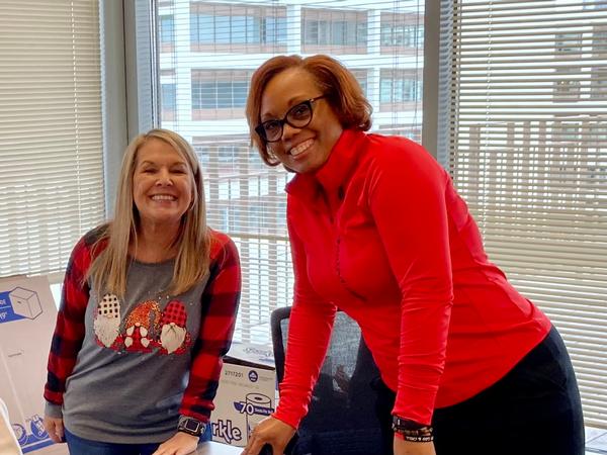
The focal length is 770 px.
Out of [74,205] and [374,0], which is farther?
[74,205]

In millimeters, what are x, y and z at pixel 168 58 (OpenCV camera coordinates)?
(-588, -738, 3348)

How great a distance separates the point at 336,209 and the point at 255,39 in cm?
168

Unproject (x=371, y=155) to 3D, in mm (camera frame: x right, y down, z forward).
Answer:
(130, -138, 1463)

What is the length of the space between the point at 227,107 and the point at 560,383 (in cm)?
202

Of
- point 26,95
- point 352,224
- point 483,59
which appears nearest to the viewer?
point 352,224

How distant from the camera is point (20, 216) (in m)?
3.19

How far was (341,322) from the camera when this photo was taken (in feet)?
6.64

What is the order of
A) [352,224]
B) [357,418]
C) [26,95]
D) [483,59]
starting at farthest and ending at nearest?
[26,95] → [483,59] → [357,418] → [352,224]

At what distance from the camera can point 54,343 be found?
87.7 inches

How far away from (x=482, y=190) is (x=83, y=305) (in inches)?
51.4

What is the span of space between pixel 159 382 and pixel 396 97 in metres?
1.33

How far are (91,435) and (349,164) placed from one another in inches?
43.2

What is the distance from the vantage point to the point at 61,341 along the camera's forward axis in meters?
2.21

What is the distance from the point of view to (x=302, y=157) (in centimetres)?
153

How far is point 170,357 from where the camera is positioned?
6.77ft

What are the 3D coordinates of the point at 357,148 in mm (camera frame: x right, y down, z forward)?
(106, -156, 1509)

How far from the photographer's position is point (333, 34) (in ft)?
9.43

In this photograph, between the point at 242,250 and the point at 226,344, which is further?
the point at 242,250

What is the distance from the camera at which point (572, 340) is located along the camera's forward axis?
242cm

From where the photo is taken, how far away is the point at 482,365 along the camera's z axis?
151 centimetres

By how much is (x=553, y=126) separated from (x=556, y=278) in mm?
475

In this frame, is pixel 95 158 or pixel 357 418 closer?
pixel 357 418
